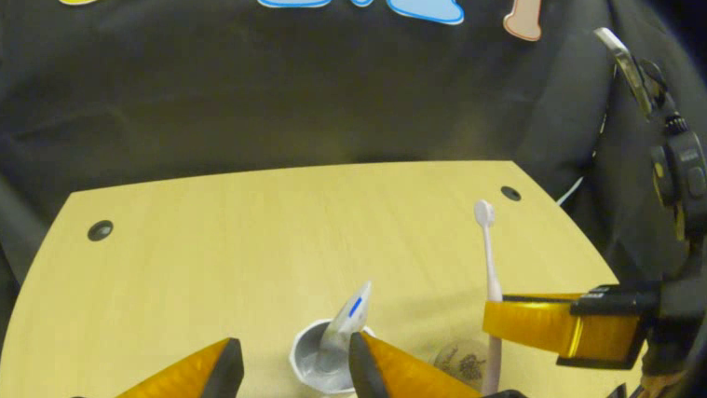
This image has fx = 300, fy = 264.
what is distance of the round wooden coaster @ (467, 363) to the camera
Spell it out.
twelve inches
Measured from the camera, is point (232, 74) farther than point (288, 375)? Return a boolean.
true
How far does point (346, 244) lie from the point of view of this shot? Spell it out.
eighteen inches
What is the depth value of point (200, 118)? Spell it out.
nineteen inches
